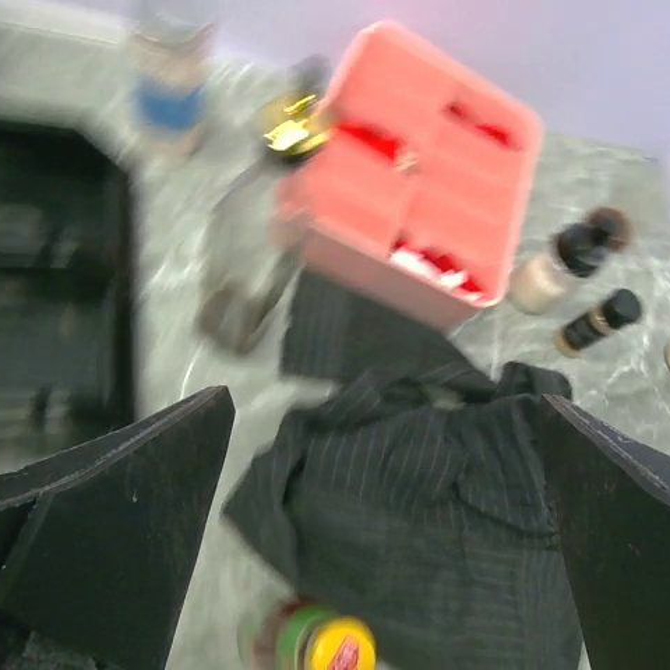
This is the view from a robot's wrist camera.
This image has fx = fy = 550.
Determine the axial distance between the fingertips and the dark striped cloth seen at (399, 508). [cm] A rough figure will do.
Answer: 10
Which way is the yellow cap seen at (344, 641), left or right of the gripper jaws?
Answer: left
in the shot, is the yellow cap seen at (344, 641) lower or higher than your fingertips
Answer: lower
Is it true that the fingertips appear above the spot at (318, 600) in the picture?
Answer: yes
